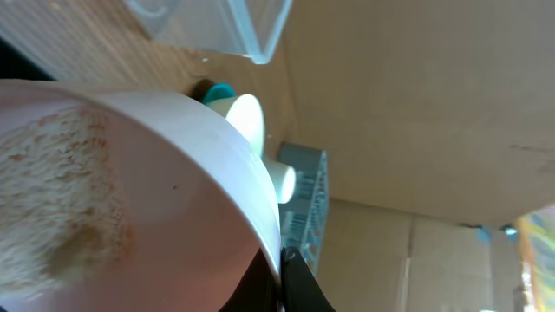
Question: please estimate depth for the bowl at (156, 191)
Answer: The camera is 4.9 in from the bowl at (156, 191).

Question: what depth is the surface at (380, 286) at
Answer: Close to 45.3 in.

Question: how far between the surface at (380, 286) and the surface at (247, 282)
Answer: approx 50.0 in

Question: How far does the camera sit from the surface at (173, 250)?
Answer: Estimated at 5.2 in.

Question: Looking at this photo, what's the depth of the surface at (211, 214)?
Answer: 4.8 in.

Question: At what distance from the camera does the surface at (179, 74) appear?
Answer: The surface at (179, 74) sits about 10.9 in away.

